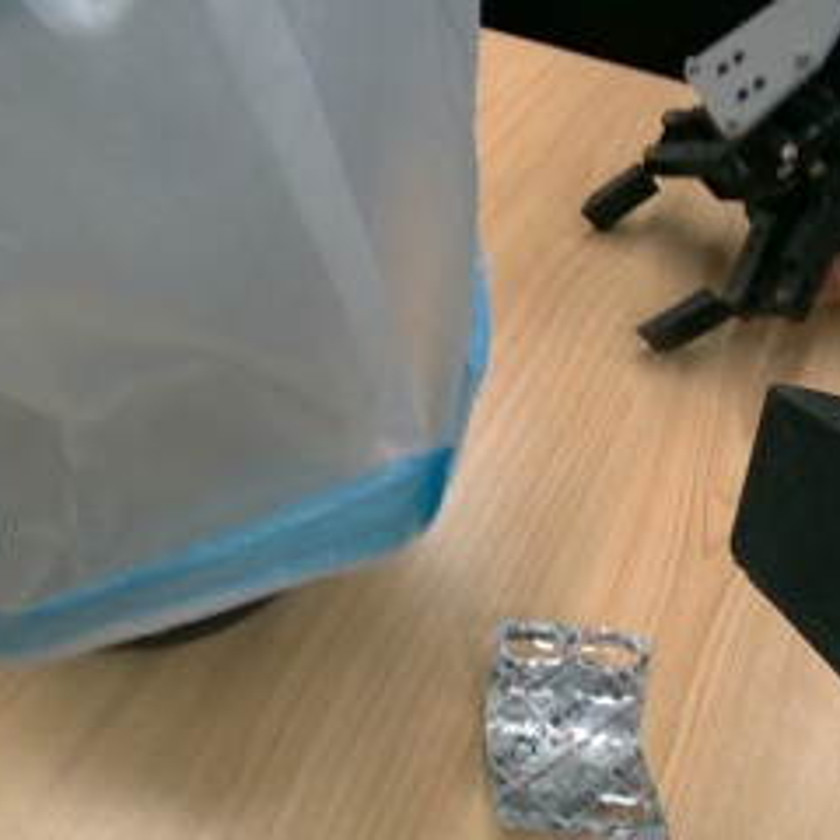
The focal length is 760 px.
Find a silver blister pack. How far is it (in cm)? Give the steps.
Position in the image: (565, 698)
Endpoints: (488, 731), (638, 731)
Span in pixels = 638 - 488 = 150 px
Physical span ≈ 5.6 cm
Distance from the camera = focal length × physical span / span in pixels = 760 × 5.6 / 150 = 28.4 cm
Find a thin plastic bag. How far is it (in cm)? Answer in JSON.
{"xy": [99, 204], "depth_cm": 10.1}
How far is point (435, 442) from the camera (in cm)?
18.0
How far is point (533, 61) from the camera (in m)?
0.561
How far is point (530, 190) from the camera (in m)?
0.477
